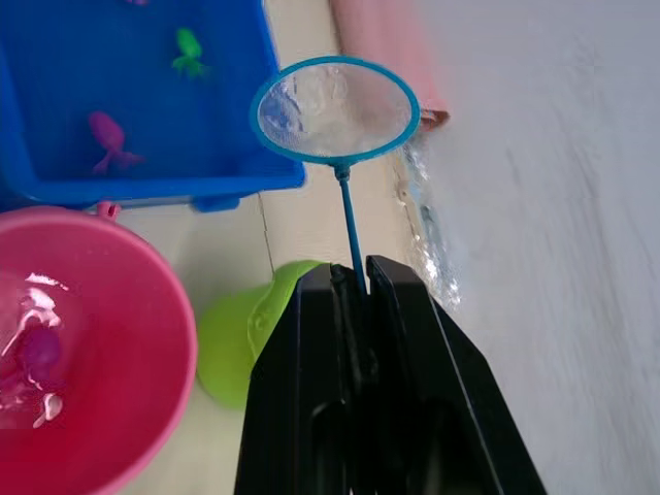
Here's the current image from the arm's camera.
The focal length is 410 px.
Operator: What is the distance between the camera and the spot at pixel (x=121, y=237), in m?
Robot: 0.191 meters
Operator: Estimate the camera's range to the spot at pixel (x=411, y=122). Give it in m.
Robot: 0.175 meters
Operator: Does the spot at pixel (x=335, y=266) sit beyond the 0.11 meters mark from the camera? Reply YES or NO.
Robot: NO
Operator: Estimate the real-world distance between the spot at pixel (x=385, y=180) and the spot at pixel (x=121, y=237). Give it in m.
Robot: 0.463 meters
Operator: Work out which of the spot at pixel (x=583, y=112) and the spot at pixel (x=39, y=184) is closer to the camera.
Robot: the spot at pixel (x=39, y=184)
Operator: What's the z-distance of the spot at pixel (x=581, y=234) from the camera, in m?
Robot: 0.574 meters
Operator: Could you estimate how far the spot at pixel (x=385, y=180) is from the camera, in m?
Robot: 0.608 meters
